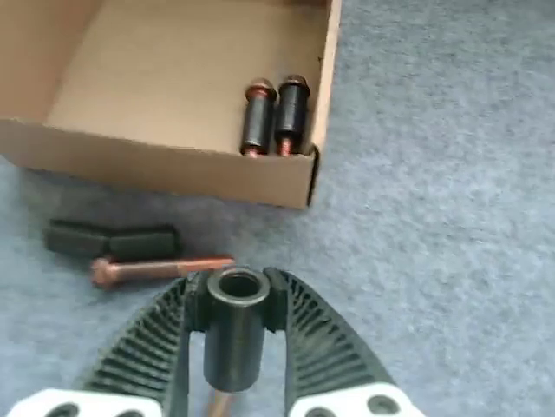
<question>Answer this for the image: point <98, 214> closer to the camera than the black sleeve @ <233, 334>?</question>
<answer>no</answer>
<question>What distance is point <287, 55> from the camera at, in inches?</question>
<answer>11.2 in</answer>
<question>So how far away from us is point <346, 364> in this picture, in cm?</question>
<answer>8.6 cm</answer>
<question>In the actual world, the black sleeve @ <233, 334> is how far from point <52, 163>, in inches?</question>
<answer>6.9 in</answer>
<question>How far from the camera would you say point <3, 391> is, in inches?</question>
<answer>7.7 in</answer>
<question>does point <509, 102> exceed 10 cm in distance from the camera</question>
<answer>yes</answer>
